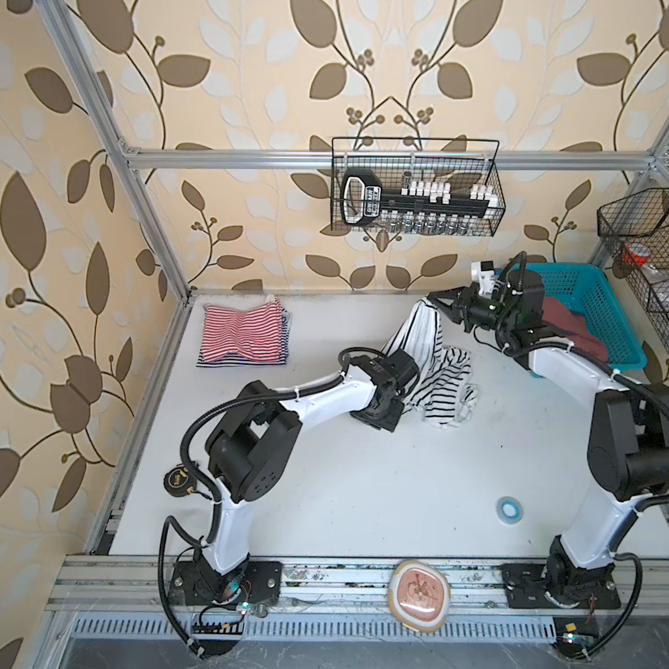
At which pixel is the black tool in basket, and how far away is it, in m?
(363, 198), 0.850 m
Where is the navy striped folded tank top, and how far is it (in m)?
(287, 316), 1.160 m
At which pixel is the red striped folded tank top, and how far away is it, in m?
(257, 335), 1.098 m
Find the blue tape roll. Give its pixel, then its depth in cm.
(508, 509), 84.5 cm
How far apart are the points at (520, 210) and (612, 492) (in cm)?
75.0
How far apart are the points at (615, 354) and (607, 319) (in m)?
0.099
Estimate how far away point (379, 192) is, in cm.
83.6
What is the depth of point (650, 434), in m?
0.528
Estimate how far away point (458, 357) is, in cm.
104.2
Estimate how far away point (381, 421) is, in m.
0.830
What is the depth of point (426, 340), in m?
0.922
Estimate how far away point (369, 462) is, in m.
0.914
